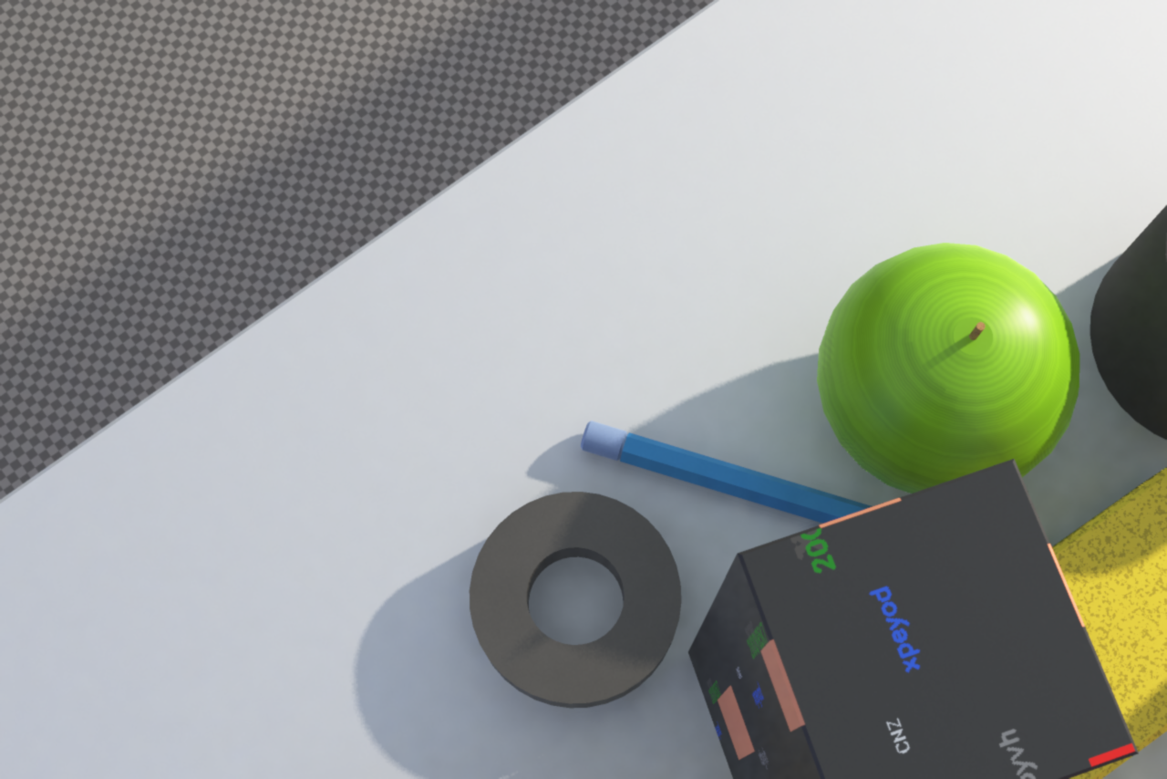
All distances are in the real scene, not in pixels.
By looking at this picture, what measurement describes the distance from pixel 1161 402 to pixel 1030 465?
0.062 meters

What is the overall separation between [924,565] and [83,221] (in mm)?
1285

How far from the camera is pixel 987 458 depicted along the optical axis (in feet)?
1.629

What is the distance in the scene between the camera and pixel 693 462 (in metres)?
0.549

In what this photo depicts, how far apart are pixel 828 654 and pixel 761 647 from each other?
21 millimetres

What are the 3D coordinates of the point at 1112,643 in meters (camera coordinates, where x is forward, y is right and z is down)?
(0.501, 0.164, 0.079)

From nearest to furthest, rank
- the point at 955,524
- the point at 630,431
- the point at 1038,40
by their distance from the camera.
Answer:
the point at 955,524 → the point at 630,431 → the point at 1038,40

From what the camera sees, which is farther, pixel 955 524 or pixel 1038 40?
pixel 1038 40

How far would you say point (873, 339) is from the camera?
0.500 meters

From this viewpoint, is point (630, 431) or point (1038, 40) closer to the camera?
point (630, 431)

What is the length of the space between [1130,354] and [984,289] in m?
0.074

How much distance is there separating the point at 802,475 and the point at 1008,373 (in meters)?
0.094

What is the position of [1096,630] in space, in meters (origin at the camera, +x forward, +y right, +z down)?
(0.502, 0.160, 0.075)

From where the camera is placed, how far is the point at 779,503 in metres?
0.547

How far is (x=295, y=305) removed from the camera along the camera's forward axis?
57.6 centimetres

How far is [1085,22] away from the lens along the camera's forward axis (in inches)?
23.76

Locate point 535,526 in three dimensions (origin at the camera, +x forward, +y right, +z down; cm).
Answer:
(53.4, -1.6, 4.5)

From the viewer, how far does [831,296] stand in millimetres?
575

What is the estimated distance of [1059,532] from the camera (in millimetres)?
552

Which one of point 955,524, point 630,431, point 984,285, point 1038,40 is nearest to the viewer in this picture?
point 955,524

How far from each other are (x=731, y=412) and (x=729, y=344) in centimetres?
2.5

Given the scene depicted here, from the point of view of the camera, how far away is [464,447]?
1.842 feet
